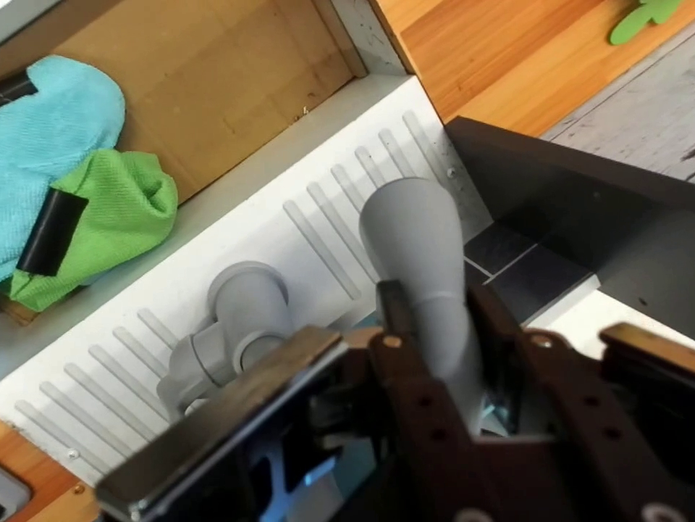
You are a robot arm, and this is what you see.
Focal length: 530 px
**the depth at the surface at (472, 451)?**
83mm

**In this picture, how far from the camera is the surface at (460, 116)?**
325mm

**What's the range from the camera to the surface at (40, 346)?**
328mm

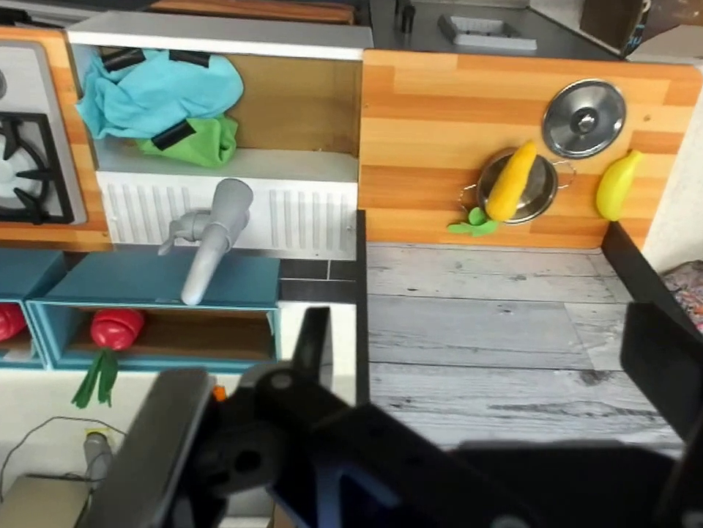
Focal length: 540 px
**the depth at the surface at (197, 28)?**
642mm

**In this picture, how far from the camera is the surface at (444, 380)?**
509mm

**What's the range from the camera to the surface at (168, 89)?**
674mm

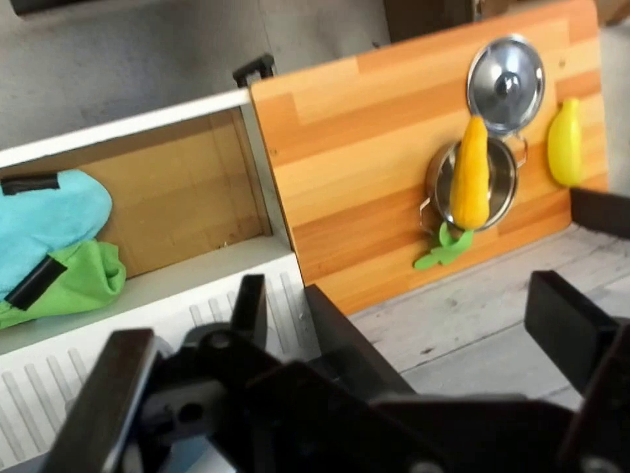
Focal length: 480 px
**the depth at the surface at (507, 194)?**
489mm

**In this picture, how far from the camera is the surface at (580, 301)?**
135mm

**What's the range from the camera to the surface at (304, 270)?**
474mm

